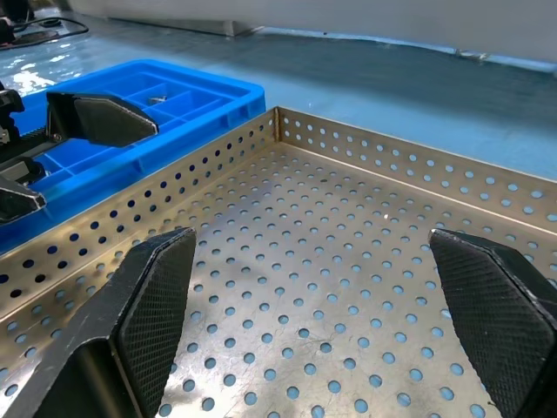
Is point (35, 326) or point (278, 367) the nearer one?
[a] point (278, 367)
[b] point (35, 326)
a
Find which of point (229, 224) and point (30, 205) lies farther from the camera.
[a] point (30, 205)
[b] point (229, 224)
b
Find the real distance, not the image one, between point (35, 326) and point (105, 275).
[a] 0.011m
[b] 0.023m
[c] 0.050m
c
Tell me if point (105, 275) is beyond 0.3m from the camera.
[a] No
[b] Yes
a
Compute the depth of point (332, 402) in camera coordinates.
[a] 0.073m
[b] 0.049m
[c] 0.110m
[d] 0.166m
d
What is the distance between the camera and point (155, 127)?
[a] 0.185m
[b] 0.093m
a
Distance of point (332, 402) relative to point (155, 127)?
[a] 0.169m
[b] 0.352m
a
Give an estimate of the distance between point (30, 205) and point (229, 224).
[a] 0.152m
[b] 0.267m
a
